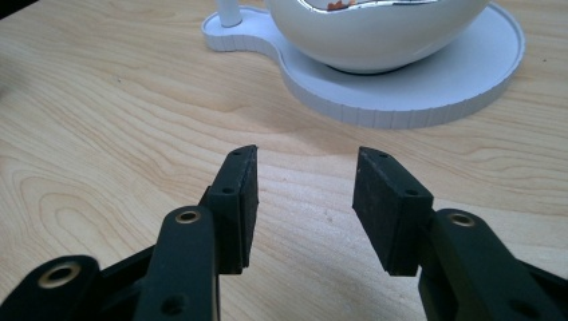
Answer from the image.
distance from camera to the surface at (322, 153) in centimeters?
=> 17.6 cm
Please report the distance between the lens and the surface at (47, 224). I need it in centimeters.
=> 17.7 cm
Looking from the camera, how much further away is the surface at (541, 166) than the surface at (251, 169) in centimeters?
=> 5.5 cm
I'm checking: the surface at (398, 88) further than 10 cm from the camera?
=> yes
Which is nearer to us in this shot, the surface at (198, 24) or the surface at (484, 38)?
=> the surface at (484, 38)
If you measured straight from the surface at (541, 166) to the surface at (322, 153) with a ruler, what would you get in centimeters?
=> 11.3 cm
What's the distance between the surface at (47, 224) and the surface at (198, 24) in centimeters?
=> 23.4 cm
